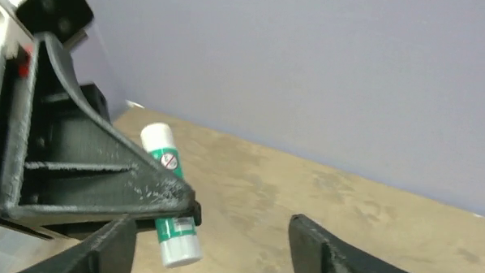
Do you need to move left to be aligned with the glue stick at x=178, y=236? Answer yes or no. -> Yes.
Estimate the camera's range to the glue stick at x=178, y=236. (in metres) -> 0.167 meters.
